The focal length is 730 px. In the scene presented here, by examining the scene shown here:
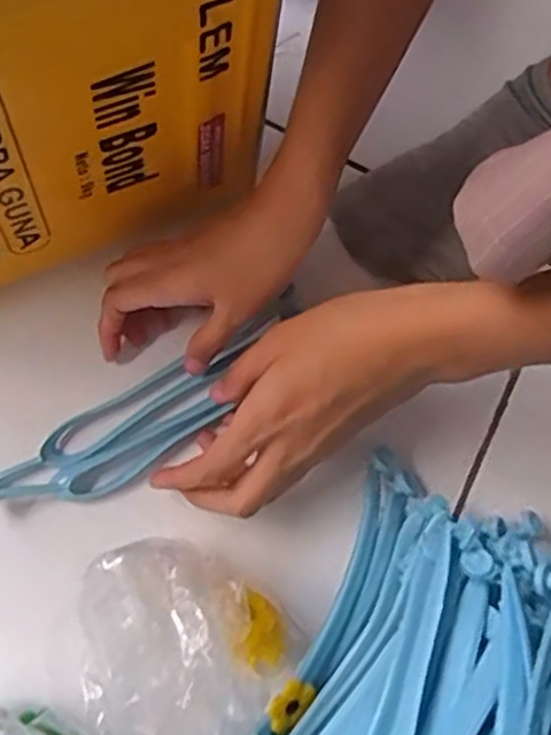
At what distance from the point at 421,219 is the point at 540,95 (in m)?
0.096

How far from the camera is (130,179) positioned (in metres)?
0.361

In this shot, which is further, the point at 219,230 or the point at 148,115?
the point at 219,230

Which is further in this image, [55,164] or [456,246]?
[456,246]

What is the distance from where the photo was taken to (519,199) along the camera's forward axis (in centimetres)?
25.3

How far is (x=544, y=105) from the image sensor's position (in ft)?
1.363

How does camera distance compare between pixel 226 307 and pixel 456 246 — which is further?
pixel 456 246

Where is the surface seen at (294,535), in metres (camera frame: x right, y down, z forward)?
(0.008, 0.083, 0.413)

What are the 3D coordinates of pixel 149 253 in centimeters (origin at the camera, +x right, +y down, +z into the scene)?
(-6.8, -6.2, 38.7)

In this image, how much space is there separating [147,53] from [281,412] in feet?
0.555

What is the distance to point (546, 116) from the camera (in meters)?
0.416

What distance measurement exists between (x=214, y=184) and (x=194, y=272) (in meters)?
0.071

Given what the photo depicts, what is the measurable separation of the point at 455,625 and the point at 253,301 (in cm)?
15.8

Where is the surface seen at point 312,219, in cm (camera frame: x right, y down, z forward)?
(1.8, -7.1, 34.8)

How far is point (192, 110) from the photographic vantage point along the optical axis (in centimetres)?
33.0

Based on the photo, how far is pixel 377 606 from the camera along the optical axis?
0.375m

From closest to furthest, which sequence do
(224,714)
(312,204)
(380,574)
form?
1. (224,714)
2. (312,204)
3. (380,574)

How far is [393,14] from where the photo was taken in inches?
12.35

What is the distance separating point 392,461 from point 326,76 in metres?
0.200

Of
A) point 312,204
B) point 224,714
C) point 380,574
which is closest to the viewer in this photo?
point 224,714

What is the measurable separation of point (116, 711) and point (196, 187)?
9.95 inches

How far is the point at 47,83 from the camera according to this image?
0.882ft

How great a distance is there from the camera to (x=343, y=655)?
368 millimetres
